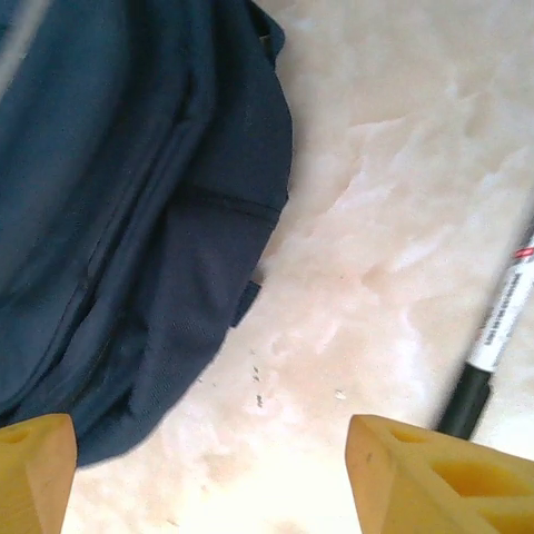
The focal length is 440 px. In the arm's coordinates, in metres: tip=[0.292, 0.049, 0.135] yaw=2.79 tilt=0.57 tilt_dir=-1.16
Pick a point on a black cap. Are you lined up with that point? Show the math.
Black cap: at (465, 403)
Where the gripper would land: (316, 334)
Gap right in the image ≈ 0.063 m
Gap up in the image ≈ -0.024 m
Image right, in the arm's axes = (cos(yaw), sin(yaw)) = (cos(2.79), sin(2.79)) = (-0.939, 0.344)
Image up, in the arm's axes = (-sin(yaw), cos(yaw)) = (-0.344, -0.939)
Move = gap right × image right + gap up × image up = 0.063 × (-0.939, 0.344) + (-0.024) × (-0.344, -0.939) = (-0.051, 0.044) m
Target = tip + move = (0.292, 0.049) + (-0.051, 0.044) = (0.241, 0.093) m
Length of the move = √((-0.051)² + 0.044²) = 0.067 m
Lined up (within 0.02 m)? 0.067 ≥ 0.02, so no
